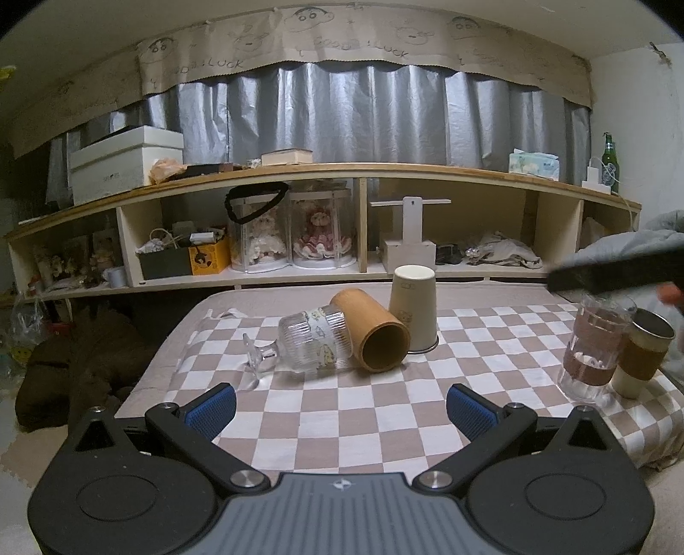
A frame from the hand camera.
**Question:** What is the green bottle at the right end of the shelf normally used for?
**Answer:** It is normally used to hold a drink or other liquid.

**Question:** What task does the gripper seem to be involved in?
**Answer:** Handling or arranging cups

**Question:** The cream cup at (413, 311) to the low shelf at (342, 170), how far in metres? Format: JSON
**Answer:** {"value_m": 0.47}

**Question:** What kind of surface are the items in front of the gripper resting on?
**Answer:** A checkered cloth

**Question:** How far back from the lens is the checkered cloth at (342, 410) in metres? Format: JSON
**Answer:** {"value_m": 0.33}

